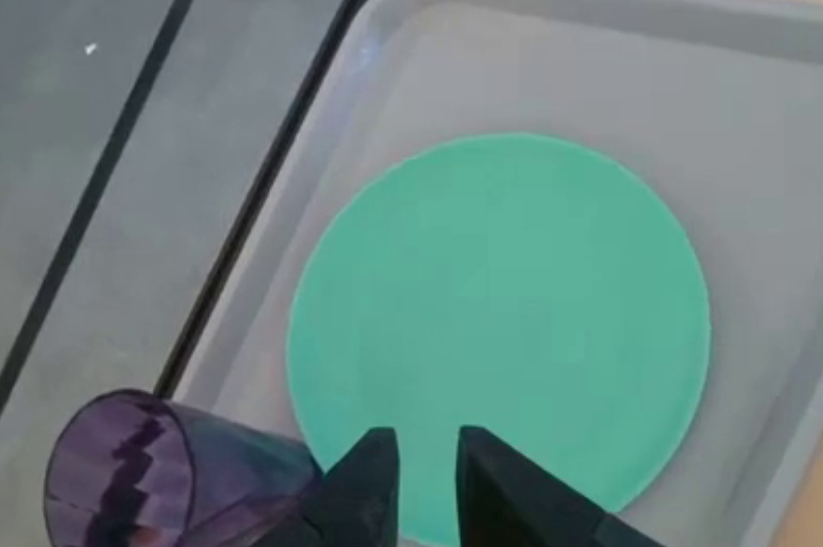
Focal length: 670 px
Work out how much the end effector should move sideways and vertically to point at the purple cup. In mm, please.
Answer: 108 millimetres left; 138 millimetres down
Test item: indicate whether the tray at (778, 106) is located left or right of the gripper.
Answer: right
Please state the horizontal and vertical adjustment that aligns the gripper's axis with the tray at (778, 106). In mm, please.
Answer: 221 millimetres right; 54 millimetres up
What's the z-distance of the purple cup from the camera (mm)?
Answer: 348 millimetres
